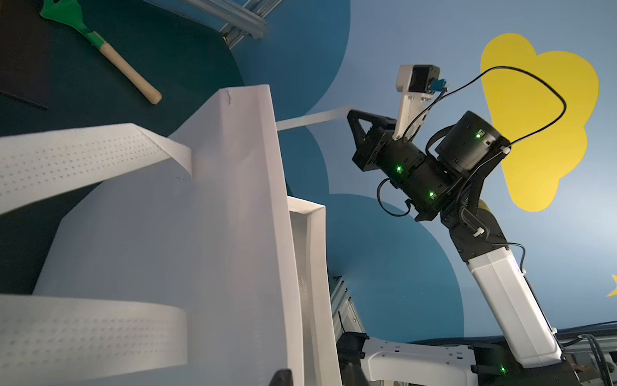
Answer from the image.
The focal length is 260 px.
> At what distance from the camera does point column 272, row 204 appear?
The camera is 13.6 cm from point column 272, row 204.
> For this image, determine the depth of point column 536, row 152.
Roughly 53.5 cm from the viewpoint.
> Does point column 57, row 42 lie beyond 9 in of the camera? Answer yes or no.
Yes.
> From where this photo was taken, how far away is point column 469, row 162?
32.1 cm, roughly.
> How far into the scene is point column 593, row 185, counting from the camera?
Around 50.7 cm.
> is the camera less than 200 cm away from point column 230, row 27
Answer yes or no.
Yes.
